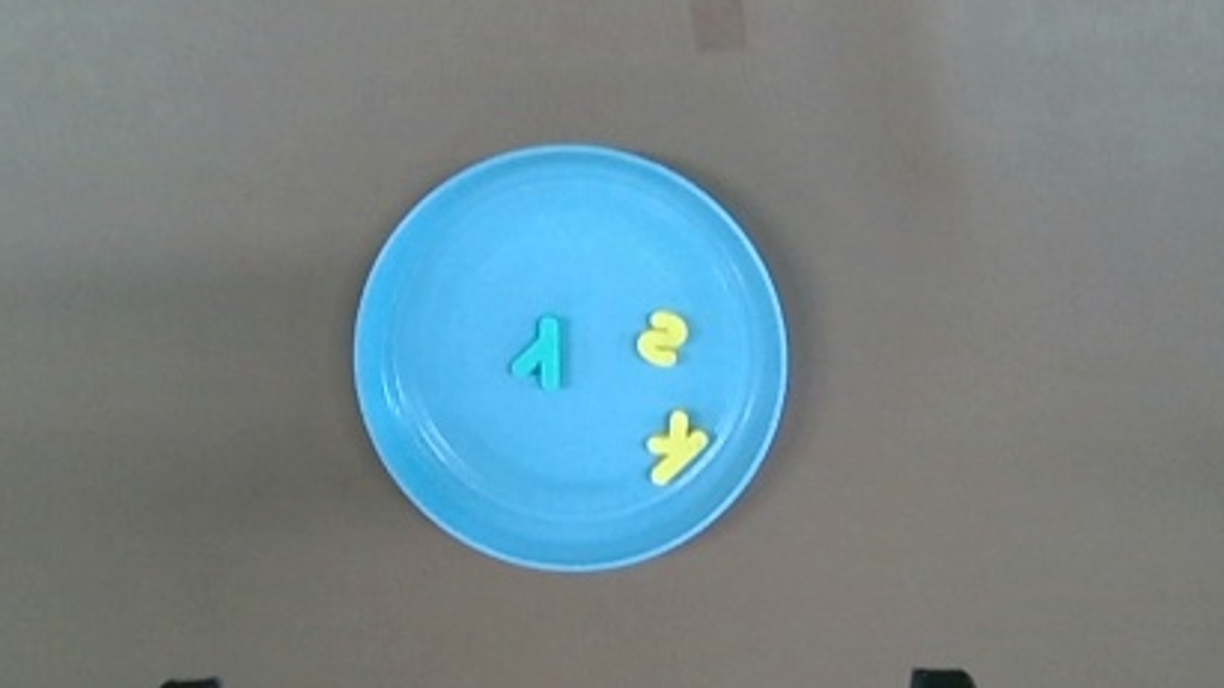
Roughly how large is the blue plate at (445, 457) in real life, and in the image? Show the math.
Physical size ≈ 19.9 cm
Opposite edges: (352, 358), (787, 358)
Size in the image = 787 - 352 = 435 px
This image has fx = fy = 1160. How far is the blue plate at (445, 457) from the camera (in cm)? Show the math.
Depth = focal length × physical size / size in the image = 1160 × 19.9 / 435 = 53.1 cm
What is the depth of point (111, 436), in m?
0.563
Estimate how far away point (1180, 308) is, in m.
0.536
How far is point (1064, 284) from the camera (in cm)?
53.6
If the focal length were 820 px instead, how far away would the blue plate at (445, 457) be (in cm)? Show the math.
Depth = focal length × physical size / size in the image = 820 × 19.9 / 435 = 37.5 cm
